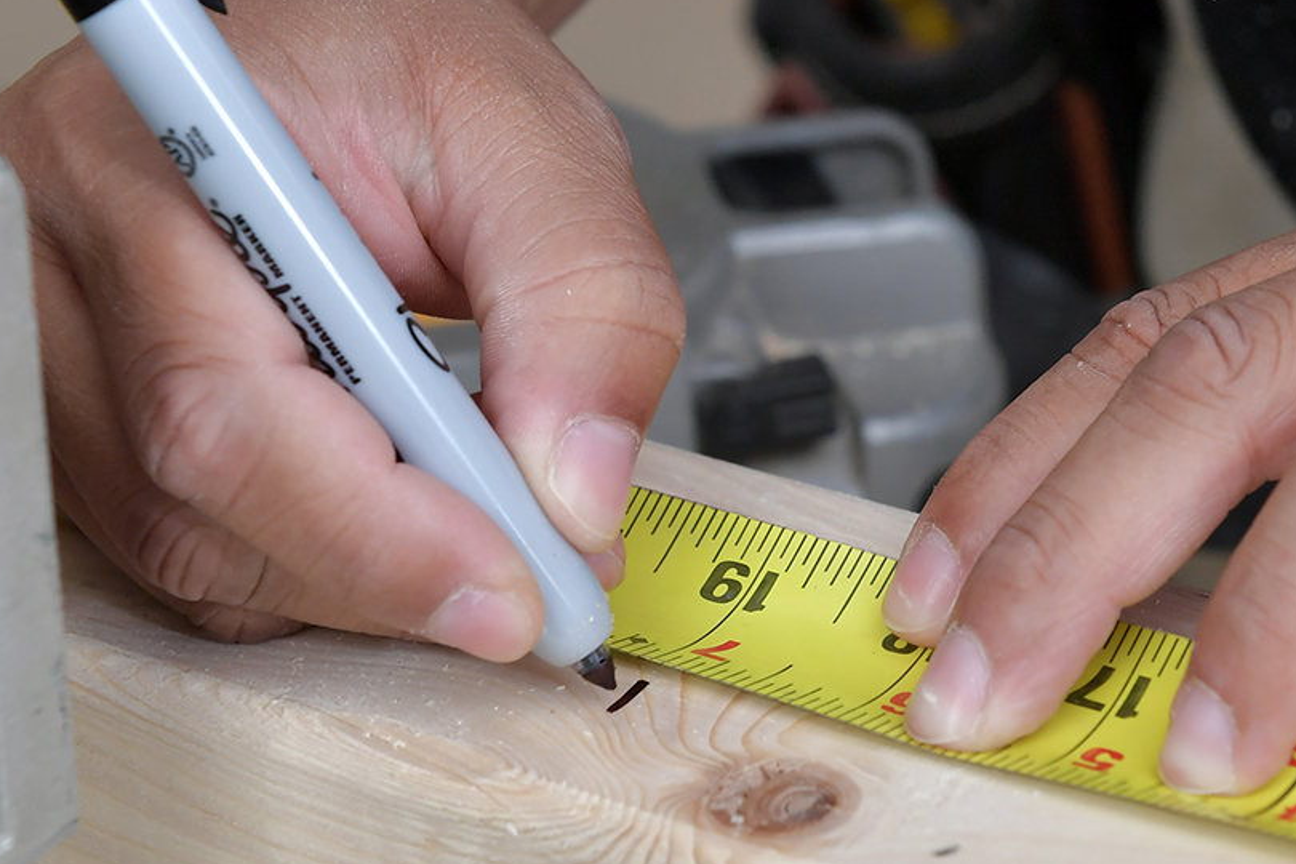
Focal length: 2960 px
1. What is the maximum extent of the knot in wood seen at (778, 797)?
My estimate is 0.7in.
